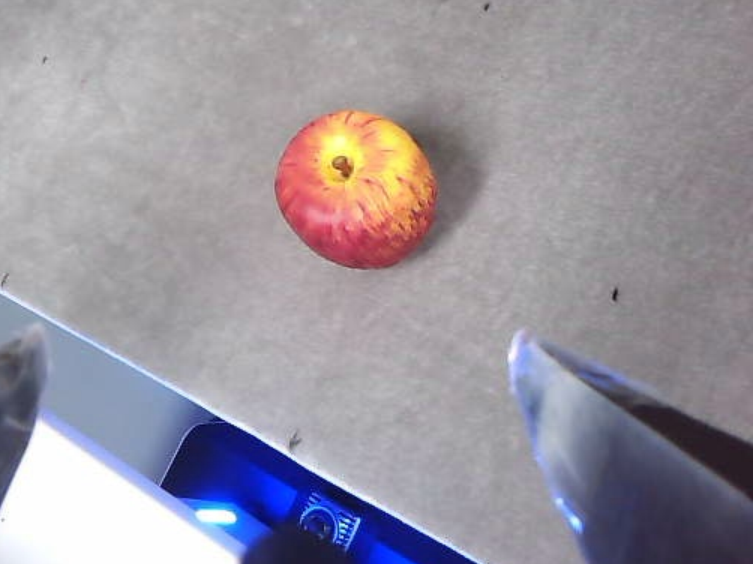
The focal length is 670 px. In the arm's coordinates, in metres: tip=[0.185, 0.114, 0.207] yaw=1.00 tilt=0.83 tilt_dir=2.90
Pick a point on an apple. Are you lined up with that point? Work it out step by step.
Apple: pixel (354, 177)
Spot straight below the gripper: (430, 442)
Gap right in the picture ≈ -0.015 m
Gap up in the picture ≈ 0.106 m
Picture right, in the arm's axes = (cos(yaw), sin(yaw)) = (cos(1.00), sin(1.00)) = (0.540, 0.841)
Picture up, in the arm's axes = (-sin(yaw), cos(yaw)) = (-0.841, 0.540)
Move = gap right × picture right + gap up × picture up = -0.015 × (0.540, 0.841) + 0.106 × (-0.841, 0.540) = (-0.097, 0.045) m
New position = tip + move = (0.185, 0.114) + (-0.097, 0.045) = (0.088, 0.159) m
Length of the move = √((-0.097)² + 0.045²) = 0.107 m
Lined up (within 0.02 m)? 0.107 ≥ 0.02, so no
